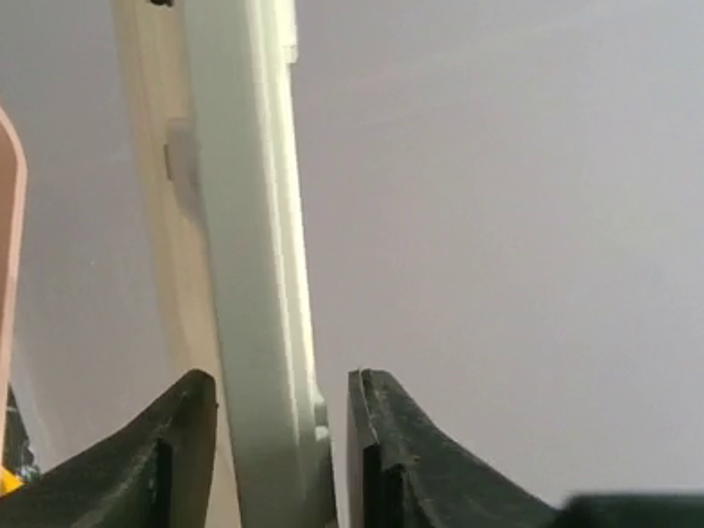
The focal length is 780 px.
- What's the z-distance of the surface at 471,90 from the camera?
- Around 0.715 metres
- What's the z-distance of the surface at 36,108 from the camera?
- Around 0.719 metres
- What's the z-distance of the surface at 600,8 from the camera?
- Around 0.707 metres
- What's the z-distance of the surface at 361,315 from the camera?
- Around 0.734 metres
